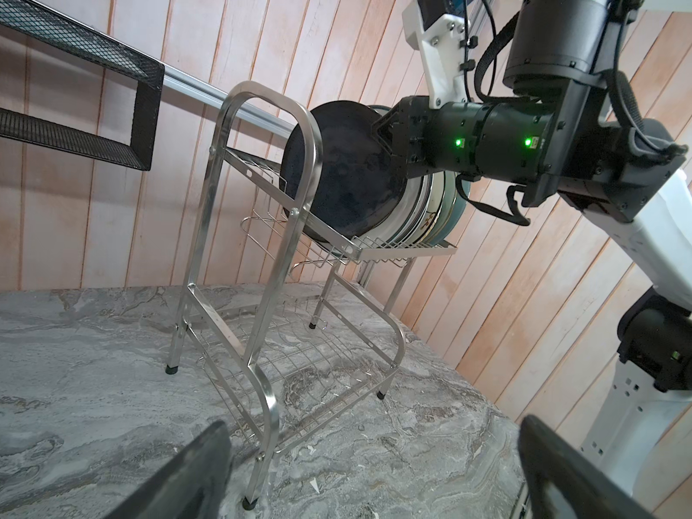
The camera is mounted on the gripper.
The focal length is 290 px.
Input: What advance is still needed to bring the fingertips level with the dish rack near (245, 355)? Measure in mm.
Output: 190 millimeters in the pointing direction.
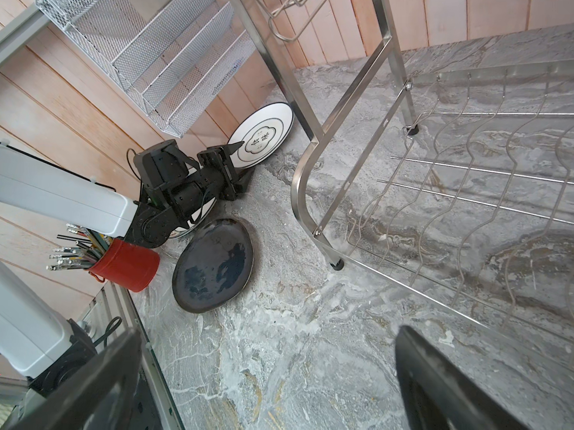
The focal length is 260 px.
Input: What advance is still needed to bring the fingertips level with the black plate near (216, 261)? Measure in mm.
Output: 309 millimeters in the pointing direction.
